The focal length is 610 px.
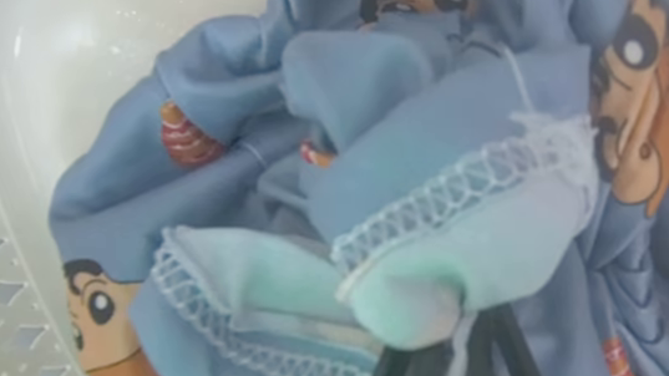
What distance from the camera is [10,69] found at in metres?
0.162

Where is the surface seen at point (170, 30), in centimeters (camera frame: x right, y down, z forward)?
(-3.9, -3.9, 16.4)

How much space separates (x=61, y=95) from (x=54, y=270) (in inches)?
1.77

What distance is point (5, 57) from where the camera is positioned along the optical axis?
0.159m

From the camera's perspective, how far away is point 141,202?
13.9cm

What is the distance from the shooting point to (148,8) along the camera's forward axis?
0.526ft

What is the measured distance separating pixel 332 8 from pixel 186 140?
4.1 centimetres

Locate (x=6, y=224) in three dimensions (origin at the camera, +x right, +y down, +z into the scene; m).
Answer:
(-0.078, 0.009, 0.170)

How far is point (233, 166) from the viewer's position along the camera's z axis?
0.440 feet

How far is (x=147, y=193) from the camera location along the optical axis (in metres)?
0.141

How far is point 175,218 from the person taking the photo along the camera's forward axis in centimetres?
13.4

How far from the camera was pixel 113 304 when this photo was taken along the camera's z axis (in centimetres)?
14.0

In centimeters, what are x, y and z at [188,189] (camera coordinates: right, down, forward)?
(-2.9, 0.1, 13.5)

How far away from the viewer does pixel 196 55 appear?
13.8 centimetres
